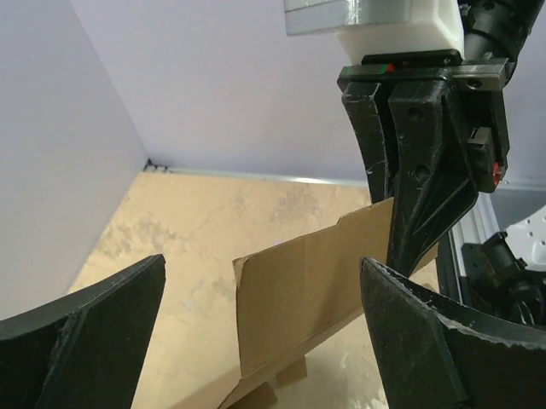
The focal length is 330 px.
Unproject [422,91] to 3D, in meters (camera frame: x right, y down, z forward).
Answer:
(0.065, -0.052, 0.148)

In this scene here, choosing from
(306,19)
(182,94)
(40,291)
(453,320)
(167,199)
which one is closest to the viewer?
(453,320)

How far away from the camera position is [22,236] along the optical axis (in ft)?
1.815

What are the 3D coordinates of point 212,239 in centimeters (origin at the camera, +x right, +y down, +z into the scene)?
(-14.1, 6.9, 70.3)

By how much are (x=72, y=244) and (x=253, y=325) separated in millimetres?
656

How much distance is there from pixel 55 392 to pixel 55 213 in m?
0.652

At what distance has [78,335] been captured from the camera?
0.271 feet

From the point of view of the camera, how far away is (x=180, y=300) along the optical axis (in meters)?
0.621

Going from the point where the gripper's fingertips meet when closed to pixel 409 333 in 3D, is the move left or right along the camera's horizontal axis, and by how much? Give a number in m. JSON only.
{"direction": "right", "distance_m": 0.045}

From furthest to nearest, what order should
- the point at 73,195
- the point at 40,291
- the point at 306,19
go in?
the point at 73,195 → the point at 40,291 → the point at 306,19

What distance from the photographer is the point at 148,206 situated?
2.545ft

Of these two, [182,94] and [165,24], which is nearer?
[165,24]

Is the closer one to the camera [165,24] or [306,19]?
[306,19]

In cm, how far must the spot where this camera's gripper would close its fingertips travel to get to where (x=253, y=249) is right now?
53.8

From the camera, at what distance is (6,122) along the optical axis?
512 millimetres

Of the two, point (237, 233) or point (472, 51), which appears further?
point (237, 233)

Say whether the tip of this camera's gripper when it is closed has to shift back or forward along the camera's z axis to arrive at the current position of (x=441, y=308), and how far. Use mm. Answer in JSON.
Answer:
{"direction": "back", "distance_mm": 61}

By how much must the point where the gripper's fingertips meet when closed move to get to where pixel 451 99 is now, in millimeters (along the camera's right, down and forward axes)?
(87, -73, 1)

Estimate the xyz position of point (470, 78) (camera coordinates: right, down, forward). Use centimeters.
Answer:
(8.4, -5.6, 14.4)

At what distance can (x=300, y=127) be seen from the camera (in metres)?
0.734

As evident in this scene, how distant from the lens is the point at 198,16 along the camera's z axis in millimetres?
588

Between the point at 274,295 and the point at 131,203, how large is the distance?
0.733 metres

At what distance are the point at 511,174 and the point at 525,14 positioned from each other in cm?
66.1

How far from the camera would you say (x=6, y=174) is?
1.702ft

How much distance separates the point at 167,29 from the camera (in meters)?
0.617

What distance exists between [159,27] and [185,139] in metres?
0.268

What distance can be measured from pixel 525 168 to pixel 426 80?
28.51 inches
